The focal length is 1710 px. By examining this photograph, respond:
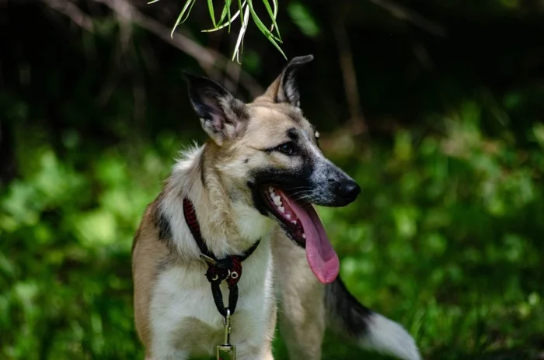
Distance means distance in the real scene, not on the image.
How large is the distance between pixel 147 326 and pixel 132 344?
2071mm

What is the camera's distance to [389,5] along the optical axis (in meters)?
12.4

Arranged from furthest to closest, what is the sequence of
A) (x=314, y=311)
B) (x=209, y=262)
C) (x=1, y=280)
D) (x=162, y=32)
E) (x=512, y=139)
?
(x=512, y=139) → (x=162, y=32) → (x=1, y=280) → (x=314, y=311) → (x=209, y=262)

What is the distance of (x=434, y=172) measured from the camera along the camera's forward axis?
15.9m

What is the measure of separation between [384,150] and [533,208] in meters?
3.89

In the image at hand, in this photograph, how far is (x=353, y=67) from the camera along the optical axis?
20.2 meters

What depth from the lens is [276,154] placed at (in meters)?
7.75

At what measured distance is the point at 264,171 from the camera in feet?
25.3

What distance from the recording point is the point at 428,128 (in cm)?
1836

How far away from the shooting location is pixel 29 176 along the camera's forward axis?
15.5 metres

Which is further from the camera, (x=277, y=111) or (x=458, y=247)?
(x=458, y=247)

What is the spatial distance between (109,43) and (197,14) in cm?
90

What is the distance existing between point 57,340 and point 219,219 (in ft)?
9.60

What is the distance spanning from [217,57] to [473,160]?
8.67ft

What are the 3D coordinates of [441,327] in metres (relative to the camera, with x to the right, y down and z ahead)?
(1.03, 0.90, 10.37)

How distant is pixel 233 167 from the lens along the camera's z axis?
7.79 m

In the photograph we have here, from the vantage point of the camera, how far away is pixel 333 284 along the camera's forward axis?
9617 millimetres

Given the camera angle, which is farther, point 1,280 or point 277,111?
point 1,280

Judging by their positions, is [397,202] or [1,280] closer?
[1,280]

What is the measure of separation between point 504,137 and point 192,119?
3930 millimetres

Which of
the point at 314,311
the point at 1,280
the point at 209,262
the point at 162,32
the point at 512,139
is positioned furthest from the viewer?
the point at 512,139

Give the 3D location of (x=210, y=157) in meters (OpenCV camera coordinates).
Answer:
(-0.28, -0.11, 7.99)

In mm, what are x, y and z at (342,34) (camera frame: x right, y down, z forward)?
(728, -1509, 17734)
